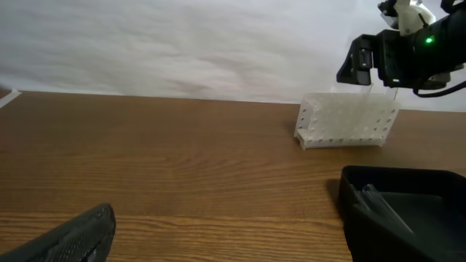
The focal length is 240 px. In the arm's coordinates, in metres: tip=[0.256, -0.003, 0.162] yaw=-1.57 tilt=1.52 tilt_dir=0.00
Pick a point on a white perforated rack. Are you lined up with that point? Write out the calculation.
White perforated rack: pixel (344, 119)
Spot straight below the gripper: below the picture
Offset right in the picture ≈ 0.212 m
Offset up in the picture ≈ 0.334 m
Picture right, in the arm's axes = (cos(yaw), sin(yaw)) = (cos(-1.57), sin(-1.57)) = (0.001, -1.000)
Picture up, in the arm's axes = (-sin(yaw), cos(yaw)) = (1.000, 0.001)
Move = offset right × picture right + offset up × picture up = 0.212 × (0.001, -1.000) + 0.334 × (1.000, 0.001) = (0.334, -0.212) m
New position = tip + move = (0.256, -0.003) + (0.334, -0.212) = (0.590, -0.215) m
Length of the move = √(0.334² + (-0.212)²) = 0.396 m
Lined up (within 0.02 m)? 0.396 ≥ 0.02, so no
